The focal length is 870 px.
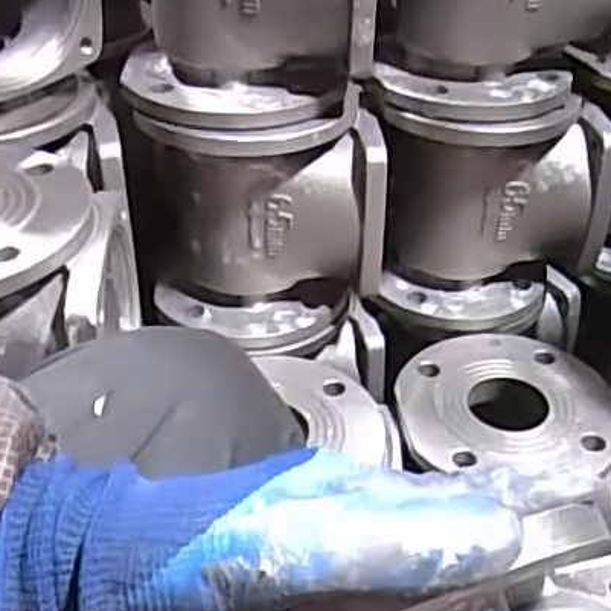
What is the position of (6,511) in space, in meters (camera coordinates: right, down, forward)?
(-0.086, 0.059, 0.265)

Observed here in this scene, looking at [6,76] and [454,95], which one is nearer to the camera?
[6,76]

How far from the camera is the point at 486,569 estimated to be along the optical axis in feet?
0.80

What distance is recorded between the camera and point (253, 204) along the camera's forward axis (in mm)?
678

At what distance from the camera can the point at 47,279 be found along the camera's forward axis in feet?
1.65

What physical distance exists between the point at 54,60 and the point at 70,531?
415 mm

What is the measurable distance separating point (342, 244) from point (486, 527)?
0.47m

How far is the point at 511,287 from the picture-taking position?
0.77m

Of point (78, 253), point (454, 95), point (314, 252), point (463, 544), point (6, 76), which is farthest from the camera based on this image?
point (314, 252)

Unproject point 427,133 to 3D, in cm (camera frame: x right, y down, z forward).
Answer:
(9.5, -13.4, 66.0)

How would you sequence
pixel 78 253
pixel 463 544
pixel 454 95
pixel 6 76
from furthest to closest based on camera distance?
pixel 454 95 → pixel 6 76 → pixel 78 253 → pixel 463 544

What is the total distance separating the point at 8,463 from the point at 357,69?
16.61 inches

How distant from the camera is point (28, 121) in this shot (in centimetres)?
62.2

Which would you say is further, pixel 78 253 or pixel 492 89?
pixel 492 89

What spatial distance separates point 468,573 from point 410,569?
1.6cm

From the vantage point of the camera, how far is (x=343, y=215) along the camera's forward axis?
0.68m

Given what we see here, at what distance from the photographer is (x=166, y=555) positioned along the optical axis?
0.25 metres

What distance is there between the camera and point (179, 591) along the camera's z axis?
25.1cm

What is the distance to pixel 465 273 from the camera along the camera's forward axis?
2.479 feet

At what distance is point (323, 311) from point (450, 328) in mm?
111

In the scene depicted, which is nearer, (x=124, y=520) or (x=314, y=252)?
(x=124, y=520)

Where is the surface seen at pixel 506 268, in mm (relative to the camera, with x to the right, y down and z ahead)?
(181, -33, 767)

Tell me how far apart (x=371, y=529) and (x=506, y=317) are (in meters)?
0.53
